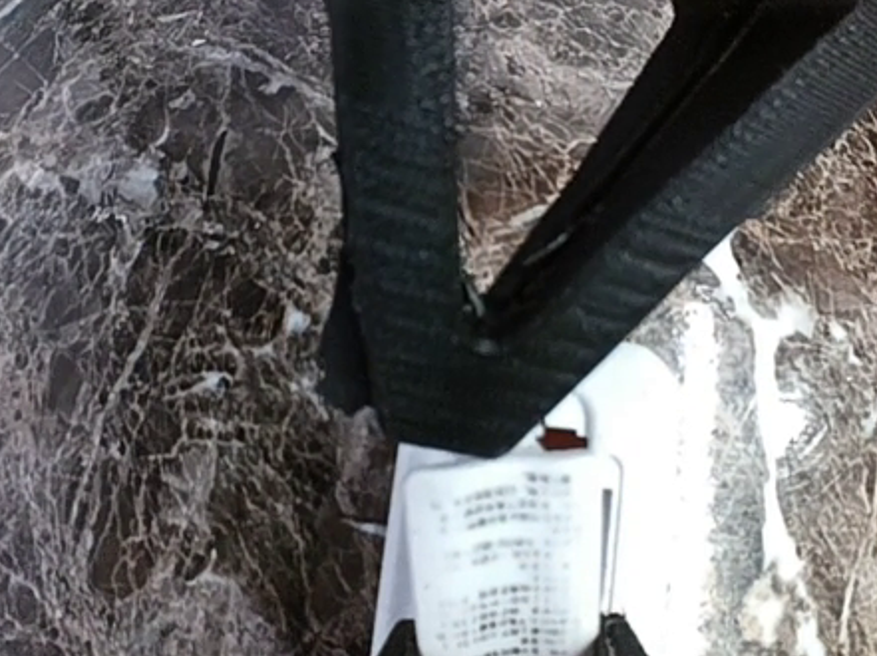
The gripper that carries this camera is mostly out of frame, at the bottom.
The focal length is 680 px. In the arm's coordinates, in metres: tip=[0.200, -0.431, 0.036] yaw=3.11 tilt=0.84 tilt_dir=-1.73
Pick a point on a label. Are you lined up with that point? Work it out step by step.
Label: at (510, 601)
Going straight down, the gripper lands at: (512, 647)
Offset right in the picture ~ -0.002 m
Offset up in the picture ~ 0.008 m
Picture right, in the arm's axes = (cos(yaw), sin(yaw)) = (cos(3.11), sin(3.11)) = (-1.000, 0.032)
Picture up, in the arm's axes = (-sin(yaw), cos(yaw)) = (-0.032, -1.000)
Move = offset right * picture right + offset up * picture up = -0.002 * (-1.000, 0.032) + 0.008 * (-0.032, -1.000) = (0.002, -0.008) m
Target = tip + move = (0.200, -0.431) + (0.002, -0.008) = (0.202, -0.439) m
Distance to move = sqrt(0.002**2 + (-0.008)**2) = 0.008 m
Lined up (within 0.02 m)? 0.008 < 0.02, so yes
